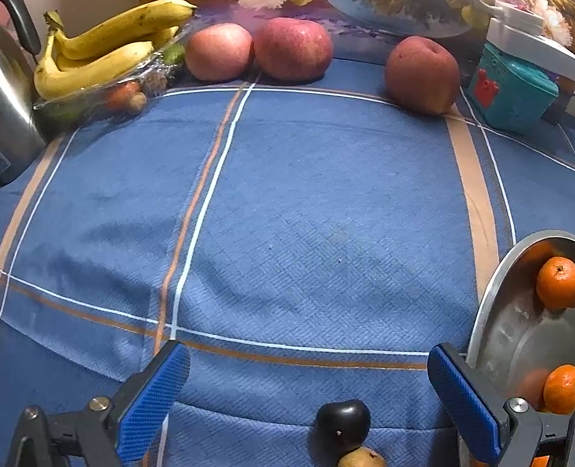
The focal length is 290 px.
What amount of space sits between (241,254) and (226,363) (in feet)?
0.217

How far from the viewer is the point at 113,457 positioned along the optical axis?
0.043 metres

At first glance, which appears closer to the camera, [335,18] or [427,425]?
[427,425]

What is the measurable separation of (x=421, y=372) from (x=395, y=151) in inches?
6.52

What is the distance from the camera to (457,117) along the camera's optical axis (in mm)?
240

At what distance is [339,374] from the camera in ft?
0.463

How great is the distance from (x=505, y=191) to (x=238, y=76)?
28.2 centimetres

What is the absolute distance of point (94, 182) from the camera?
0.699ft

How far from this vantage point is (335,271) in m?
0.169

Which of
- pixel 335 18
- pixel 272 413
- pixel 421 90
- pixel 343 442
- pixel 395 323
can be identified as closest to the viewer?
pixel 343 442

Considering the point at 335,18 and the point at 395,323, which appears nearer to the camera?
the point at 395,323

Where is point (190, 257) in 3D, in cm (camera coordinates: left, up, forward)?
(6.2, -1.5, 17.6)

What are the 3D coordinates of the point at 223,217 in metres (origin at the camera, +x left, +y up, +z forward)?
(0.043, 0.011, 0.189)

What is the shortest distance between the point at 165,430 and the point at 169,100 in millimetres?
288

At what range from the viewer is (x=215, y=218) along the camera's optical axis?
18.9 centimetres

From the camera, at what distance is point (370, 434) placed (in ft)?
0.407

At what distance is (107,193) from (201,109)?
113 millimetres

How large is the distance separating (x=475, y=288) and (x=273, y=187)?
155mm

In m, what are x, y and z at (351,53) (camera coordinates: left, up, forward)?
(-0.070, 0.214, 0.284)

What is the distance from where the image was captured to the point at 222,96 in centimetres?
25.2

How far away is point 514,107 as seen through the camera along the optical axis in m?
0.209

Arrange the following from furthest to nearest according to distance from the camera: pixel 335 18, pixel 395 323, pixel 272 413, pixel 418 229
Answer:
pixel 335 18
pixel 418 229
pixel 395 323
pixel 272 413

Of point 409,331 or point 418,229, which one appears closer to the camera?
point 409,331
